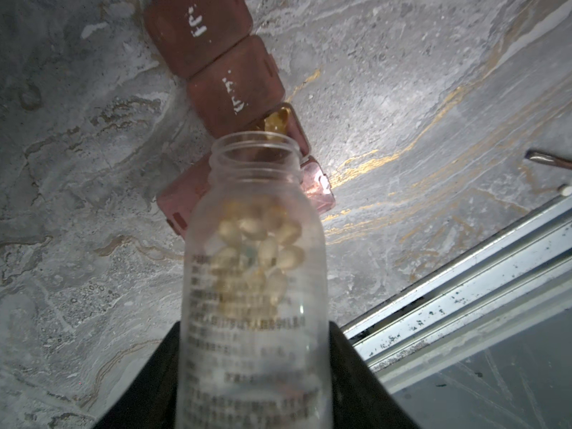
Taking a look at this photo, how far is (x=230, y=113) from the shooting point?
0.105 metres

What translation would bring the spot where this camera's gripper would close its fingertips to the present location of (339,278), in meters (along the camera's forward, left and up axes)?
(0.087, -0.050, 0.003)

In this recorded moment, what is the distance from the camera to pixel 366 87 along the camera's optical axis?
129 millimetres

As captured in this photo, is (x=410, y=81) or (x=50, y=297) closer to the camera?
(x=410, y=81)

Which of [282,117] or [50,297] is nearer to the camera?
[282,117]

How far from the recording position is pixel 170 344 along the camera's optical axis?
0.082 m

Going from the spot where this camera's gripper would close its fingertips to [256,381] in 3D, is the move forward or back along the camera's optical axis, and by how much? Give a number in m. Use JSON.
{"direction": "back", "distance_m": 0.032}

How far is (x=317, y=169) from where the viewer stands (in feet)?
0.403

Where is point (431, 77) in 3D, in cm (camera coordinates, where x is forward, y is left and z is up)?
(13.1, -7.5, 6.7)

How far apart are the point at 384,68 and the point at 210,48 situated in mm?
88

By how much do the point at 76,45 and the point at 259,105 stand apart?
0.098m

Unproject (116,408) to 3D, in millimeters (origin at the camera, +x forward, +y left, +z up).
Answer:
(58, 43, -46)

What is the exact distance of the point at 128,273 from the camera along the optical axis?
0.164 metres

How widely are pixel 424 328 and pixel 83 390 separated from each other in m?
0.309

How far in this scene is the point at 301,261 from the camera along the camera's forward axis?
7.3cm

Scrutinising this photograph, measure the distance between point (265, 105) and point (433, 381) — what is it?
0.259 metres

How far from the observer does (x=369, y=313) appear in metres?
0.201

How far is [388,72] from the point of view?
5.02 inches

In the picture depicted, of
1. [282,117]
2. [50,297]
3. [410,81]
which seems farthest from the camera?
[50,297]

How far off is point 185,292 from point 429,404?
273mm

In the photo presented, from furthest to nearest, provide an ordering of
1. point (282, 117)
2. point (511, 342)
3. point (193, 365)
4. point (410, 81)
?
point (511, 342) → point (410, 81) → point (282, 117) → point (193, 365)

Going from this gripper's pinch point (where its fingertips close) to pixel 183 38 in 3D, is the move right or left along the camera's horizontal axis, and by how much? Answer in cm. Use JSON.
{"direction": "left", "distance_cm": 3.0}

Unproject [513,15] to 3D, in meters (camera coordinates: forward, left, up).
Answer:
(0.124, -0.107, 0.089)

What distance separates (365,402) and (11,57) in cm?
20.5

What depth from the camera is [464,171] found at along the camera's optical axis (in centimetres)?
15.6

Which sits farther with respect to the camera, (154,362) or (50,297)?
(50,297)

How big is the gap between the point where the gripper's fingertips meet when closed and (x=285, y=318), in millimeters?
36
